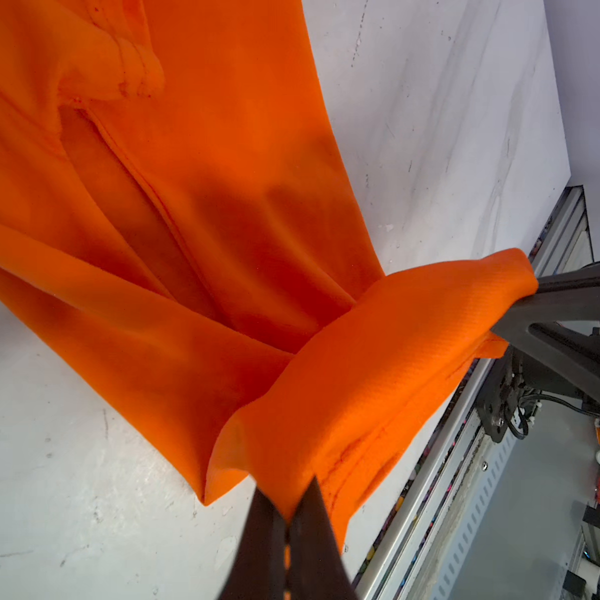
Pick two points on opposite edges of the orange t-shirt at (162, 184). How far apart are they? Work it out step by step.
Actual size ≈ 18.9 cm
Edges: (31, 328), (305, 28)
Size in pixels = √((305 - 31)² + (328 - 28)²) = 406 px
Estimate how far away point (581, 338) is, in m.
0.16
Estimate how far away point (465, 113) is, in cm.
32.4
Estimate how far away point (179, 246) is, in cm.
16.5
